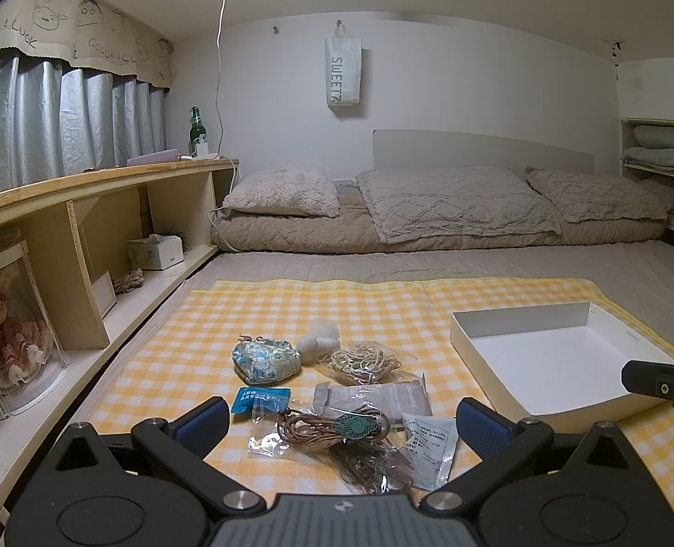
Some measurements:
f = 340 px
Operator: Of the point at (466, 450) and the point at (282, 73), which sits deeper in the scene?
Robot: The point at (282, 73) sits farther back.
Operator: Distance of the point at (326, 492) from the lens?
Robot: The depth is 26.8 centimetres.
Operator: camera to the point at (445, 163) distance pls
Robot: Roughly 139.8 centimetres.
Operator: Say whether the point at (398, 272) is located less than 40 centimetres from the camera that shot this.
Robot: no
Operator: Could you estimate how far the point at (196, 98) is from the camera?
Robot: The camera is 127.7 centimetres from the point at (196, 98).
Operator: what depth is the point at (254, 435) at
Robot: Its depth is about 33.9 centimetres.
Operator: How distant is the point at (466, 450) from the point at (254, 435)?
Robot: About 23.3 centimetres, straight-line.
